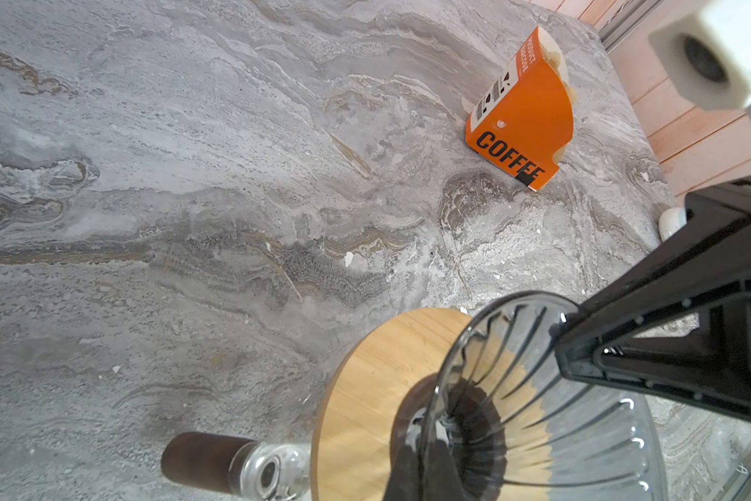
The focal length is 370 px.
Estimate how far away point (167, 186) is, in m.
0.258
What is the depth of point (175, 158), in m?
0.267
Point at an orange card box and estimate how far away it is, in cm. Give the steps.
Position in the image: (520, 122)
Edges: (496, 80), (572, 137)
Size in pixels = √((572 − 496)² + (137 − 80)²) = 95 px
Real size ≈ 9.7 cm
Distance = focal length × real size / size in pixels = 370 × 9.7 / 95 = 37.8 cm
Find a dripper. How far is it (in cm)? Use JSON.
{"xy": [550, 427], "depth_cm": 16.0}
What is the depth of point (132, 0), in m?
0.290
